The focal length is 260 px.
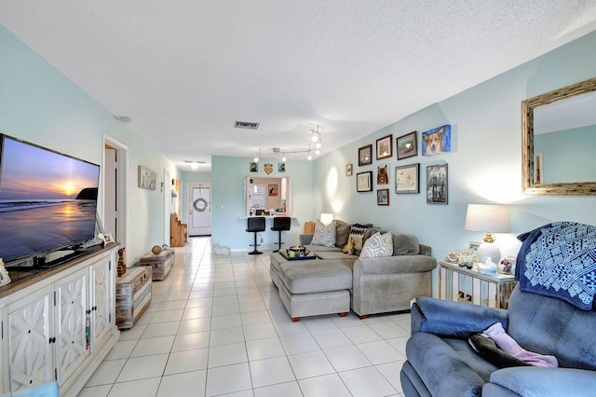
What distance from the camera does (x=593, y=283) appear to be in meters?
1.27

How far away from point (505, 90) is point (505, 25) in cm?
85

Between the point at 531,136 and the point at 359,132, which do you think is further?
the point at 359,132

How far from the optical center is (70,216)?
1927 millimetres

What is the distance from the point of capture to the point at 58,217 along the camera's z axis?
1777 mm

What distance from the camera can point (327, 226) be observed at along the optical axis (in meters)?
5.06

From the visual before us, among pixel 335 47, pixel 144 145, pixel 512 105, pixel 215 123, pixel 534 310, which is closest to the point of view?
pixel 534 310

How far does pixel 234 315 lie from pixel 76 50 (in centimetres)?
286

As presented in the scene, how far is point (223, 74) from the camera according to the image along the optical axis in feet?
7.79

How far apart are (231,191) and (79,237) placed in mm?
4786

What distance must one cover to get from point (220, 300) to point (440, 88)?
362cm

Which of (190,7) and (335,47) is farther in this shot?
(335,47)

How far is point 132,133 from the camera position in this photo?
4223mm

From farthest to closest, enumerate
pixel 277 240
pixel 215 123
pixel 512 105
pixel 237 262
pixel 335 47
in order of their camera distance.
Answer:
1. pixel 277 240
2. pixel 237 262
3. pixel 215 123
4. pixel 512 105
5. pixel 335 47

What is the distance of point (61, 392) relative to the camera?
1.62m

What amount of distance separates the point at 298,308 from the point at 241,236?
4.32 meters

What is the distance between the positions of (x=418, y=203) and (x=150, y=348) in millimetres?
3327

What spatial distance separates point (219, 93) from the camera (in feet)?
9.20

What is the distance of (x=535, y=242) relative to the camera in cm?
162

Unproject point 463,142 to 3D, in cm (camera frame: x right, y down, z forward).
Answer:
(175, -60, 280)

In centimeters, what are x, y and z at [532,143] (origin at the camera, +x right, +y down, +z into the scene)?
(189, -45, 213)

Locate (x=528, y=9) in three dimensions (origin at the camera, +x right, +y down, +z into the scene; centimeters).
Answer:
(137, -112, 157)

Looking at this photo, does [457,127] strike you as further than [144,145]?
No
